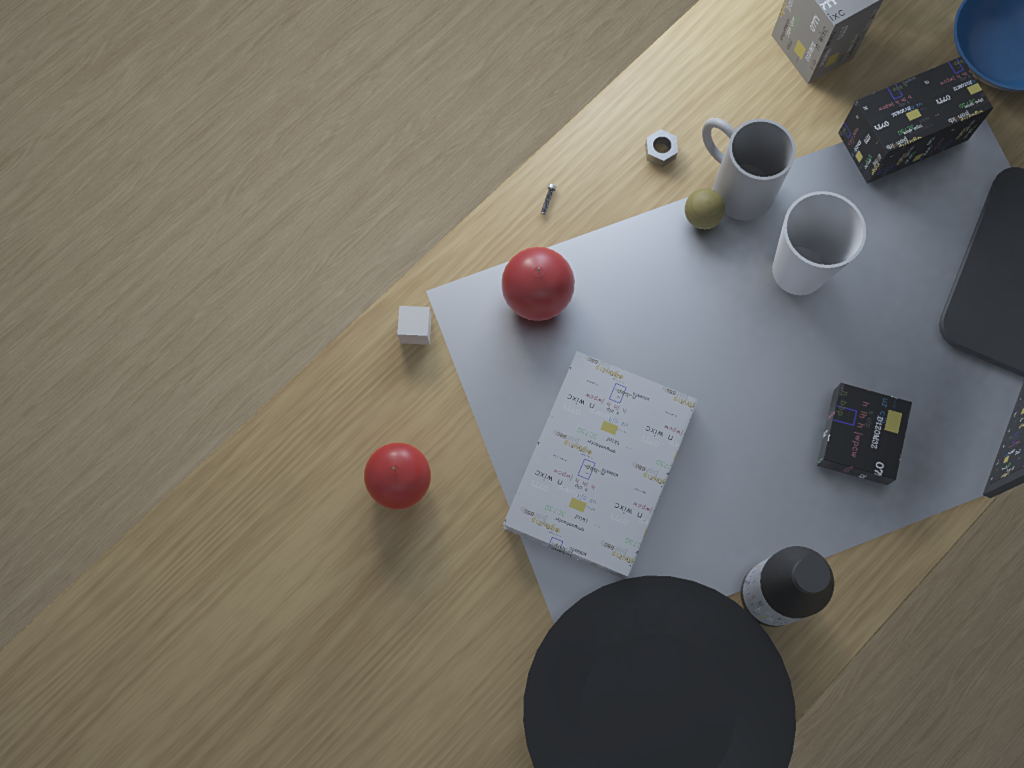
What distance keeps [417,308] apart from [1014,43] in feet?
2.393

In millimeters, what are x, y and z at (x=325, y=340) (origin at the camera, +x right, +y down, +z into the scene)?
(-318, -74, 2076)

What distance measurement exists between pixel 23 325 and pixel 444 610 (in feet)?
4.000

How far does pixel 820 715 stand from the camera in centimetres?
191.0

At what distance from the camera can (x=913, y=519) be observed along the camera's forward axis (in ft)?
3.991

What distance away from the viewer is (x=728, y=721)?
116.1cm

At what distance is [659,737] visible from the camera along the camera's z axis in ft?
3.797

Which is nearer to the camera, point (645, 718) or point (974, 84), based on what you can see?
point (645, 718)

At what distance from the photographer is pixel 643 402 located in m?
1.220

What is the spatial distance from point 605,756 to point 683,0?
1543 millimetres

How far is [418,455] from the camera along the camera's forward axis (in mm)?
1186

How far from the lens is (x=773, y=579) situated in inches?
42.29

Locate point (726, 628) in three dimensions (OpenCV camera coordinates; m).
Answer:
(0.207, 0.236, 1.175)

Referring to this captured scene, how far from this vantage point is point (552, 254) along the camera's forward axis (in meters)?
1.227

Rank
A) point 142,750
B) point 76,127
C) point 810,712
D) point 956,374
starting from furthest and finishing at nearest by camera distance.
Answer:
point 76,127, point 810,712, point 956,374, point 142,750

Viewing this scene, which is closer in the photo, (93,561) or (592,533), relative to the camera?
(592,533)

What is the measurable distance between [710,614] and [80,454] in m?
1.245
